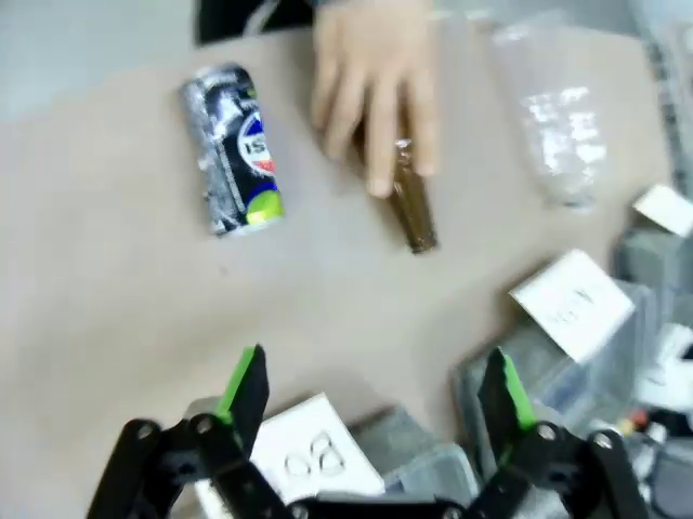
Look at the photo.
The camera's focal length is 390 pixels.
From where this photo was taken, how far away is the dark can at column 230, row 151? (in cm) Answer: About 23.9cm
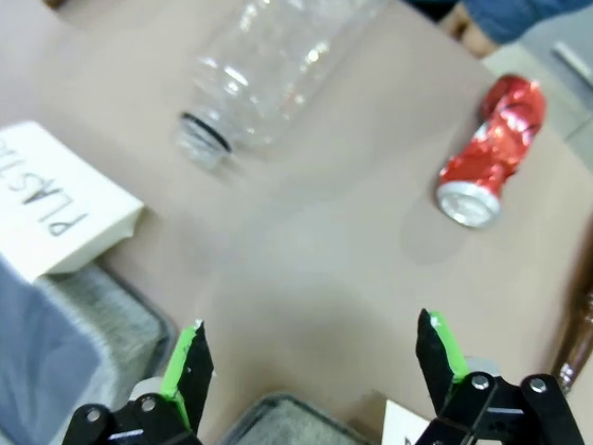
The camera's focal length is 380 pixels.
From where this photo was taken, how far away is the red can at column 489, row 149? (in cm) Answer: About 26.0cm
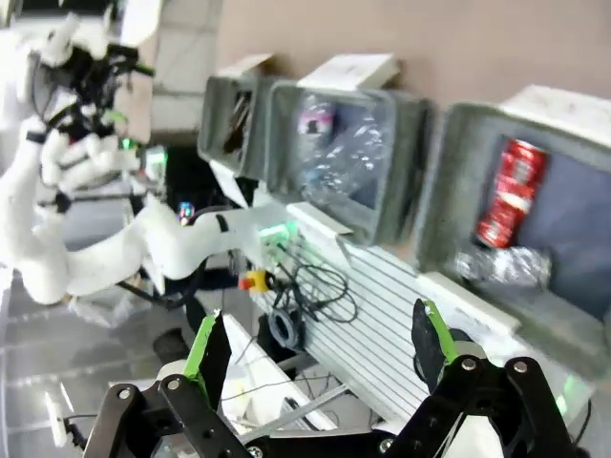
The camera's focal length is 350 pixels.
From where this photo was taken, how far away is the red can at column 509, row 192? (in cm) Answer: About 34.9cm
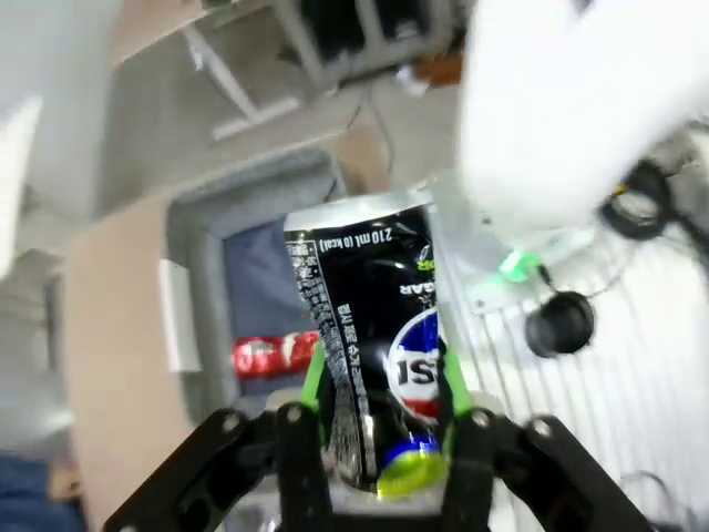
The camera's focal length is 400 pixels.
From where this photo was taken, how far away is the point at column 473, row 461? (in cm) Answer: About 9.3cm
